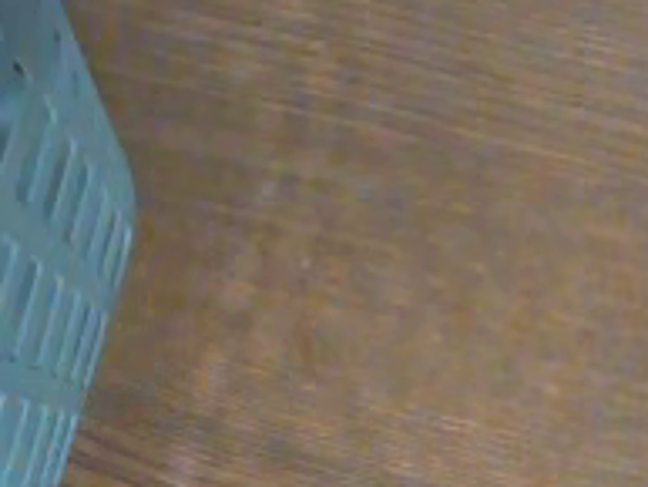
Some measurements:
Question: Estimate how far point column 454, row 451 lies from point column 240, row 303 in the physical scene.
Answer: About 10.1 cm apart.

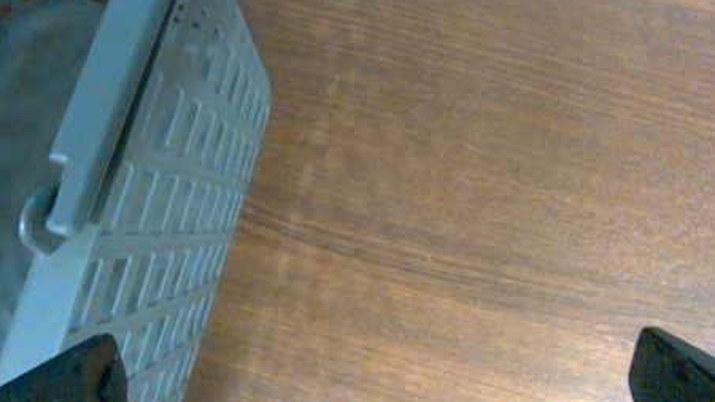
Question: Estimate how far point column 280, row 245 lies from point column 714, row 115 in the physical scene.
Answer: About 36.6 cm apart.

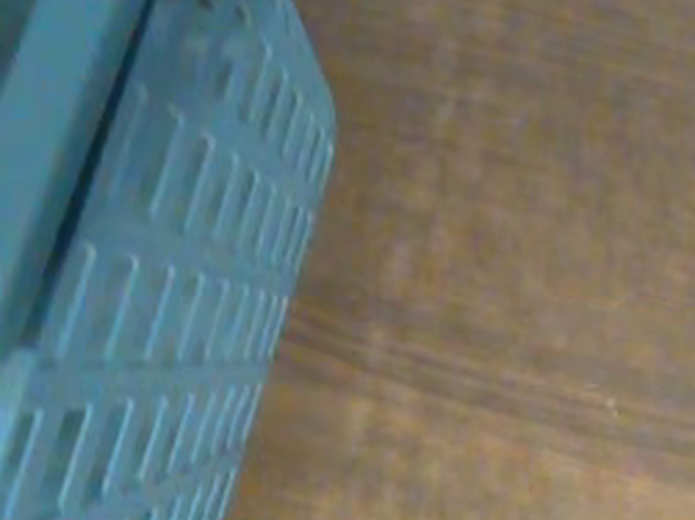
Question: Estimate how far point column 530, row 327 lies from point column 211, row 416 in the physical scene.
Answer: About 14.7 cm apart.

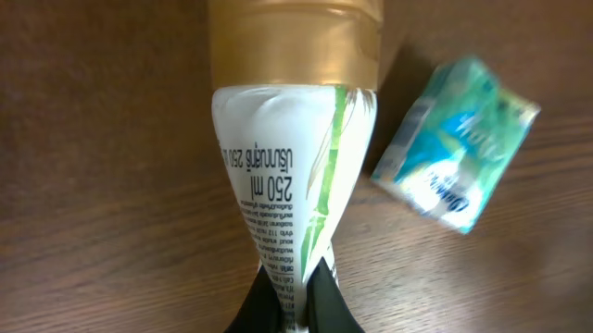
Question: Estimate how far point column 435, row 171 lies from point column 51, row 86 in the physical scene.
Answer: About 18.0 cm apart.

